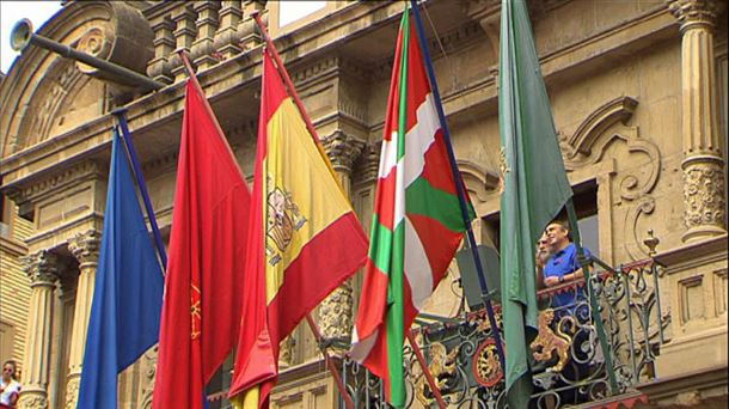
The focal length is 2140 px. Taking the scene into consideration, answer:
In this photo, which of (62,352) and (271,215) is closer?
(271,215)

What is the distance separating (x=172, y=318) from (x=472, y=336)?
272 cm

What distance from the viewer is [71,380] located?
22.2 m

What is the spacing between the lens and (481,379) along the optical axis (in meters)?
17.8

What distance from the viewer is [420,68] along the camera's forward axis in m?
18.1

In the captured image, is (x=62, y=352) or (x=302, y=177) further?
(x=62, y=352)

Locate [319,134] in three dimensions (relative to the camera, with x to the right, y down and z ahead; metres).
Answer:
(-0.44, -0.68, 20.86)

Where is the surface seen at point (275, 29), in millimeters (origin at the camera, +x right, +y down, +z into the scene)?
(-903, -1775, 21656)

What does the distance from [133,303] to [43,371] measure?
3.23 meters

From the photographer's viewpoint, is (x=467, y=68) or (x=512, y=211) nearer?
(x=512, y=211)

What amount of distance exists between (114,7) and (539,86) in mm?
7277

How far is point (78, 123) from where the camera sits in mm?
24016

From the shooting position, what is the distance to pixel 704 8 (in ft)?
58.4

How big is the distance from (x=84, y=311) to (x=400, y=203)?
19.7 ft

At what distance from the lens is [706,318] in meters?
15.9

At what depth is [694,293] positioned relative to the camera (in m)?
16.1

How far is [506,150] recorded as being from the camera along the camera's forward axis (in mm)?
17234

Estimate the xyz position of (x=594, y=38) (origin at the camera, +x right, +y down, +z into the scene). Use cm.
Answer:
(206, -148, 1912)

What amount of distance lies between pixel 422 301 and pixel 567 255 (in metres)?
1.34

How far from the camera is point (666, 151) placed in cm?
1844

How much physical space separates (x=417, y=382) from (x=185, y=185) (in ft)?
9.18
